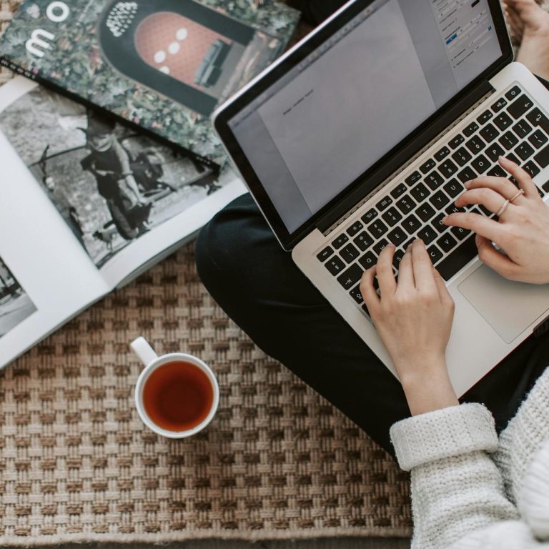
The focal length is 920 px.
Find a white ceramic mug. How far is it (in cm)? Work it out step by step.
Pixel: (153, 366)
Edges: (137, 338), (199, 431)
Size in pixels = √((199 - 137)² + (431 - 338)²) = 112 px
Real size ≈ 12.8 cm
Depth = focal length · real size / size in pixels = 920 · 12.8 / 112 = 105.1 cm
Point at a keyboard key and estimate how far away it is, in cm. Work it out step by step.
Pixel: (457, 258)
Edges: (441, 276), (474, 235)
Size in pixels = √((474 - 441)² + (276 - 235)²) = 53 px
Real size ≈ 5.5 cm
Depth = focal length · real size / size in pixels = 920 · 5.5 / 53 = 95.5 cm
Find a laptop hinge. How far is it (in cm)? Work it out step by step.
Pixel: (403, 159)
Edges: (320, 230), (490, 84)
Size in pixels = √((490 - 320)² + (230 - 84)²) = 224 px
Real size ≈ 23.5 cm
Depth = focal length · real size / size in pixels = 920 · 23.5 / 224 = 96.5 cm
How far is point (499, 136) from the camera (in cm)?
97.6
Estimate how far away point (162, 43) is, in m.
1.127
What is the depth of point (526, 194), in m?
0.943
